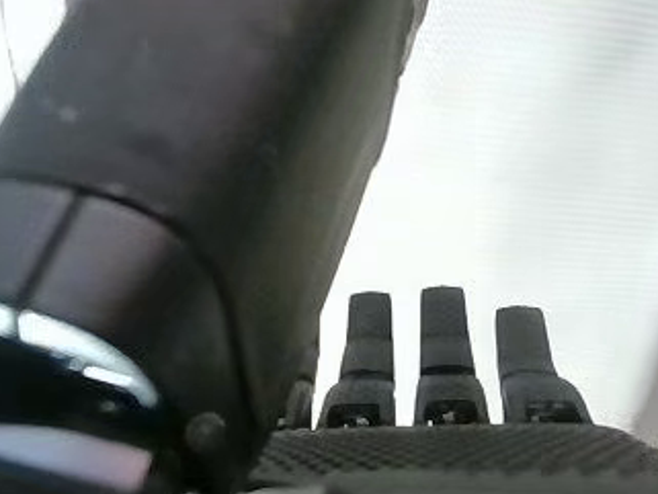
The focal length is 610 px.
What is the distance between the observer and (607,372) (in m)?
0.376

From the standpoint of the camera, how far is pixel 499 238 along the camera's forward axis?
1.178ft

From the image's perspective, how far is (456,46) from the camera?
33.9cm

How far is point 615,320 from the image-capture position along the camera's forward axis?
363mm
